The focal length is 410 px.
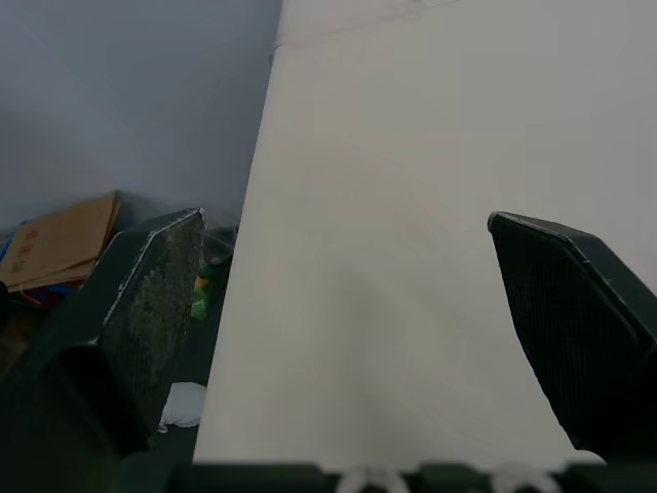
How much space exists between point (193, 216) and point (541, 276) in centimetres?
7.5

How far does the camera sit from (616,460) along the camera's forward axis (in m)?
0.061

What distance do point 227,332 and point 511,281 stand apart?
14.9 cm

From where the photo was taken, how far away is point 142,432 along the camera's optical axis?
0.065 metres

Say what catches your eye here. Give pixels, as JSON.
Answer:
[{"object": "table", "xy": [411, 155]}]

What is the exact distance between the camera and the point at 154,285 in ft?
0.225

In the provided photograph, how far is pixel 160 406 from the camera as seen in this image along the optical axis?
0.233ft

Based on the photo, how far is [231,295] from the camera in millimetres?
218

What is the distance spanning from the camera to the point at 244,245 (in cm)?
23.8

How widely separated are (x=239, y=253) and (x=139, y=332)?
17.4cm

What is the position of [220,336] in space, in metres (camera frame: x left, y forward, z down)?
(0.054, 0.203, 0.046)

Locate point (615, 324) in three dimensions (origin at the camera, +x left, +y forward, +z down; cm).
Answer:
(-4.4, 6.0, 1.2)

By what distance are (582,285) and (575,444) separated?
0.028 meters

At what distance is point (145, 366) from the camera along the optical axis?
65 millimetres

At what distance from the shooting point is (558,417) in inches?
2.86
